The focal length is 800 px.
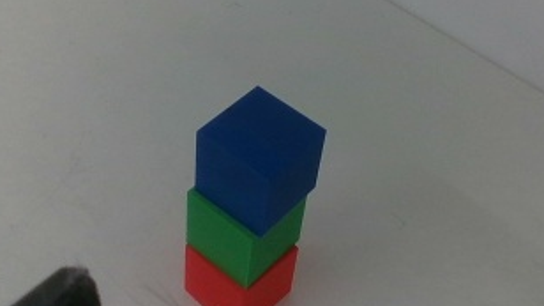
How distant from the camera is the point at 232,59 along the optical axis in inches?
27.39

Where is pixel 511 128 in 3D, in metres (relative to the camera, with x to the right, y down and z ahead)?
(0.205, -0.021, 0.676)

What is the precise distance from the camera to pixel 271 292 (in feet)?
1.696

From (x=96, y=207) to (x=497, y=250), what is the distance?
0.294m

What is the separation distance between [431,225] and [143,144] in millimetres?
229

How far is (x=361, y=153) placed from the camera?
0.640 meters

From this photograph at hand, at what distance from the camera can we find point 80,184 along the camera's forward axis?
1.943 ft

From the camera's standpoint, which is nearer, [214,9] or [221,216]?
[221,216]

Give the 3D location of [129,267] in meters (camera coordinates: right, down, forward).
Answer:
(-0.096, 0.077, 0.550)

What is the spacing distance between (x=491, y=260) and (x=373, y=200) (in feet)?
0.318

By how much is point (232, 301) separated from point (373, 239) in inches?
5.39

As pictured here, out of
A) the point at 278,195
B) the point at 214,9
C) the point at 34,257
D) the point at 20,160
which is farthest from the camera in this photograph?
the point at 214,9

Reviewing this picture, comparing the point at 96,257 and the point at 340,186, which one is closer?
the point at 96,257

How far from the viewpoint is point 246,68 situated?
27.14 inches

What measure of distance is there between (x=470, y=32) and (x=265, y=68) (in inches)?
7.79

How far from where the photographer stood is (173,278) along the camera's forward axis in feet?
1.798

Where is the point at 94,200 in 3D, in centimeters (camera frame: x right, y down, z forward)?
(-12.8, 3.4, 58.5)

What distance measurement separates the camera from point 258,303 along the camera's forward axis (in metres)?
0.511

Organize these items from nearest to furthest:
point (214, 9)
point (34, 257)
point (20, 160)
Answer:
1. point (34, 257)
2. point (20, 160)
3. point (214, 9)

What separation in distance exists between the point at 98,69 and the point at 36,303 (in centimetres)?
58.5

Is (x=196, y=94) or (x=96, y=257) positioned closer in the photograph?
(x=96, y=257)

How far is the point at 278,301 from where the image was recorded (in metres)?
0.541

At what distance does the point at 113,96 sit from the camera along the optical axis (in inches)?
25.66
